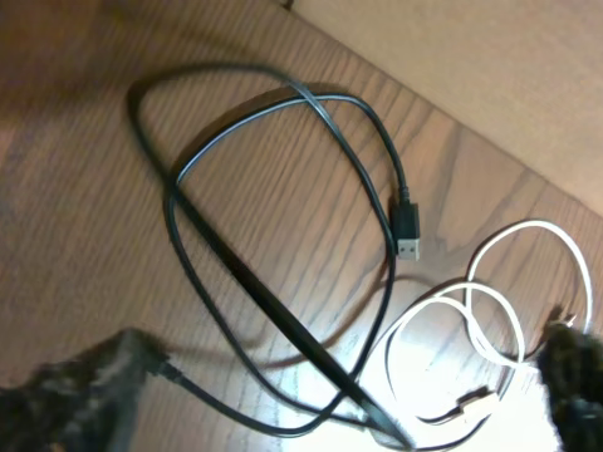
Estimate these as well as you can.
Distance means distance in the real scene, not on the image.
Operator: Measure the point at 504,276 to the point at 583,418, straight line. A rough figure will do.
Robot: 0.21 metres
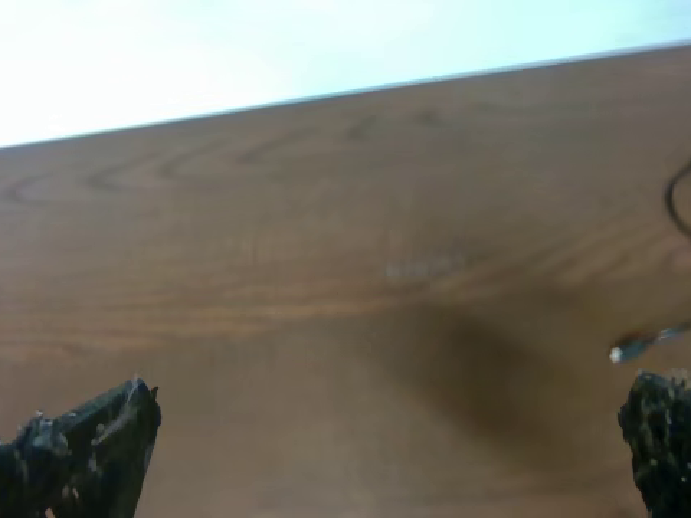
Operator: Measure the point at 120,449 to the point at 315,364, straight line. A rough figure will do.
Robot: 0.33 metres
